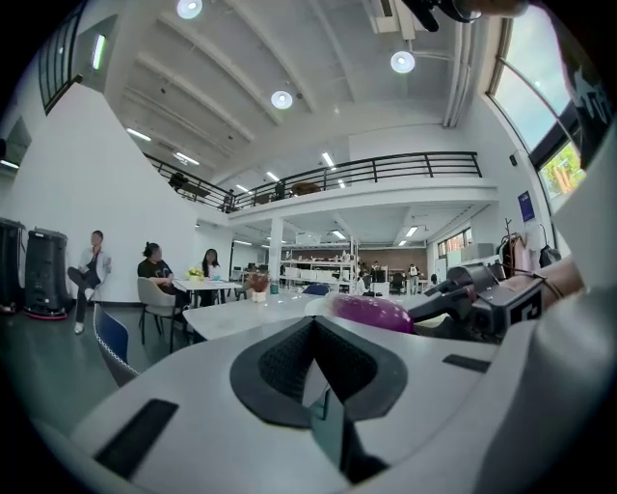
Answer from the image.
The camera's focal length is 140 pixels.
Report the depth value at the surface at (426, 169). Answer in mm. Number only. 2774
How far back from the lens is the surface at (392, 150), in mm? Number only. 3247
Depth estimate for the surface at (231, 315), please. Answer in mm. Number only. 765
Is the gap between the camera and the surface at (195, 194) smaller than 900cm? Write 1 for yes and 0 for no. 1
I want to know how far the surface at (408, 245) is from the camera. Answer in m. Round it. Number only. 6.91
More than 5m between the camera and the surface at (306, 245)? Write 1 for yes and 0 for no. 0
